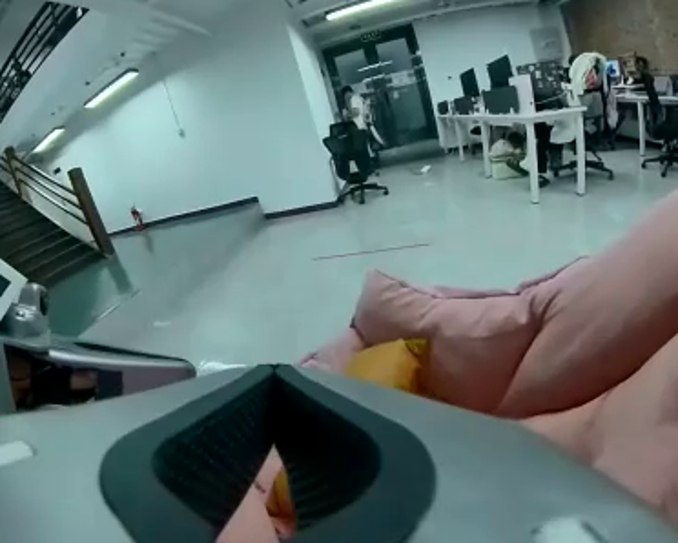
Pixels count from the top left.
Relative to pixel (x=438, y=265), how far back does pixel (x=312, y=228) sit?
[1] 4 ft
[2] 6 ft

[1]

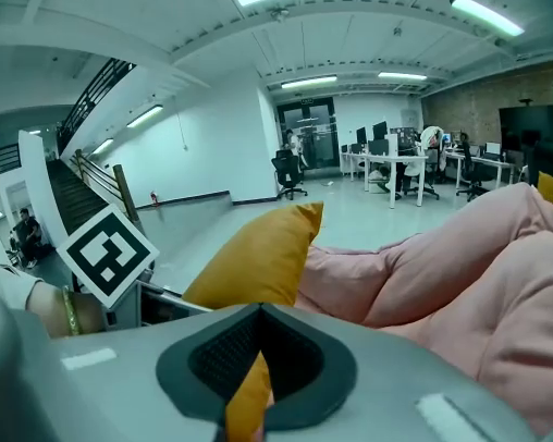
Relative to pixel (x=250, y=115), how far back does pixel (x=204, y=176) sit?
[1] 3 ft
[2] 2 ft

[2]

